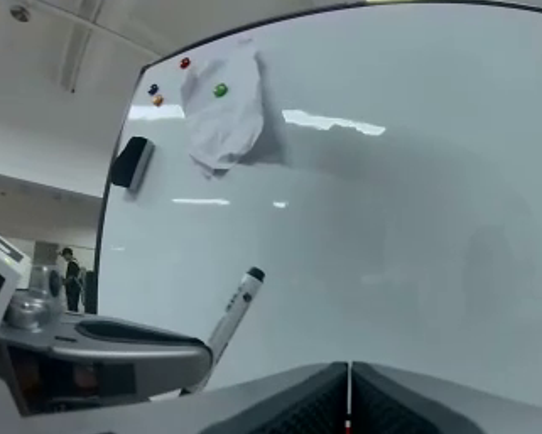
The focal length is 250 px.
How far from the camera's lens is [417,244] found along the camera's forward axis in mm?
303

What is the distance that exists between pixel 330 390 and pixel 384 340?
10.29 inches

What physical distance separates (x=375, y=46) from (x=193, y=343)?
0.55 metres

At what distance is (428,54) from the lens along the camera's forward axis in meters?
0.37

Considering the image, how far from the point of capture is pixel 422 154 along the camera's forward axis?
332mm

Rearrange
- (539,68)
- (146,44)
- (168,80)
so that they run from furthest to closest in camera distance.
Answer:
(146,44)
(168,80)
(539,68)

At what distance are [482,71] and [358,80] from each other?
0.751ft

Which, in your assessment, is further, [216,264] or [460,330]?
[216,264]

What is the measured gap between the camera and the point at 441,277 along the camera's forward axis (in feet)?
0.91

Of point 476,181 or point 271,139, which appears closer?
point 476,181

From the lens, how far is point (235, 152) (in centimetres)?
45.6

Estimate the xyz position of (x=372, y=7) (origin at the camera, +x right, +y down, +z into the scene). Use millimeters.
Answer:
(193, -480, 461)

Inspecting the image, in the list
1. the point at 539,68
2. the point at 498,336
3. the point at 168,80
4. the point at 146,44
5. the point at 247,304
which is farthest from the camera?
the point at 146,44

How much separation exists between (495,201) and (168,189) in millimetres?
579

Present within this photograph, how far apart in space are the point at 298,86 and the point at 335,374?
19.20 inches

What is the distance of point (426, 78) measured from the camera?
0.36 meters

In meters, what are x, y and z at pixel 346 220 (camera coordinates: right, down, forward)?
(0.108, 0.004, 0.355)

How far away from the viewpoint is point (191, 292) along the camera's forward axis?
0.44 meters

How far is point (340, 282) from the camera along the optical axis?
13.21 inches

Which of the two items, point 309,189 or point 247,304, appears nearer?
point 247,304

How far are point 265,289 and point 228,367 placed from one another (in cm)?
14.1

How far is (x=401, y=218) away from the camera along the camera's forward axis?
0.32 m

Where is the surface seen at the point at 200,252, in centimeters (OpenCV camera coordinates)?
(-12.4, 6.0, 45.1)
